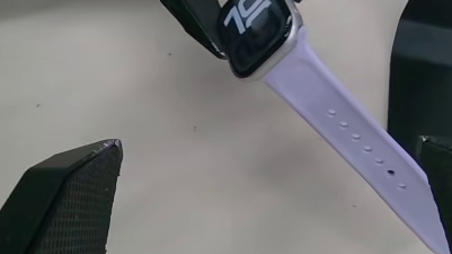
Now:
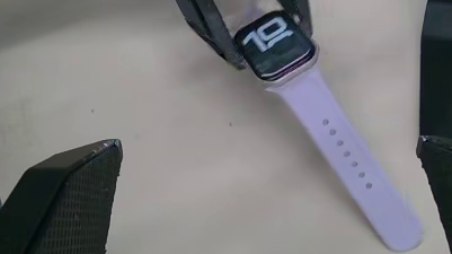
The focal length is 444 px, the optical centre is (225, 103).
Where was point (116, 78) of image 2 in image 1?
[68, 71]
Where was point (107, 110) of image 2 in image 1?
[55, 105]
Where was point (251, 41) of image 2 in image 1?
moved
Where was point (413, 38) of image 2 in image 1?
[383, 55]
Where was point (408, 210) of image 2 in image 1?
[374, 234]
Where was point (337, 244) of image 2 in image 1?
out of view
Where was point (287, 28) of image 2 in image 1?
moved
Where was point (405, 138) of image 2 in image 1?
hidden
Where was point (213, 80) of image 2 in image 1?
[175, 82]
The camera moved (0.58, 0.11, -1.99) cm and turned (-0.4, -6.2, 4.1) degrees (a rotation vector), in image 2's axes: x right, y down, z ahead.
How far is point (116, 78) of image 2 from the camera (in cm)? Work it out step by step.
Same point in image 1: (68, 71)
Lens distortion: small
With the camera's turn undone = (68, 71) rotated by (0.4, 6.2, -4.1) degrees = (118, 78)
Parallax in x = 118 − 116 = 2 px, too small to triangulate
Depth ≈ 30.0 cm
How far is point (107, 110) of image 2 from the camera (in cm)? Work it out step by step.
Same point in image 1: (55, 105)
Lens distortion: small
With the camera's turn undone = (55, 105) rotated by (0.4, 6.2, -4.1) degrees = (109, 112)
Parallax in x = 109 − 107 = 2 px, too small to triangulate
Depth ≈ 28.4 cm
